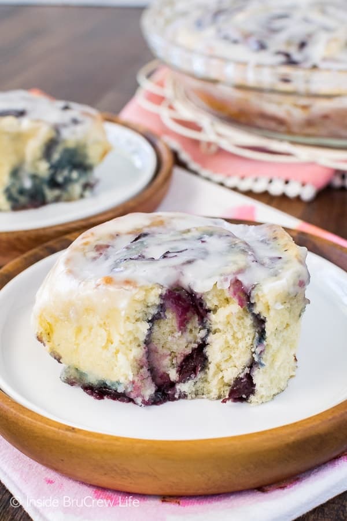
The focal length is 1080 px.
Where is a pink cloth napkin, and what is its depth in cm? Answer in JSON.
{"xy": [230, 161], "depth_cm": 61.6}
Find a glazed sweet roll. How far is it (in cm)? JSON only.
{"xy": [176, 310], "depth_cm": 37.7}
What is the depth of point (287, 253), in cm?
38.7
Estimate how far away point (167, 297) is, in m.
0.374
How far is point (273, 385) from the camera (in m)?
0.377
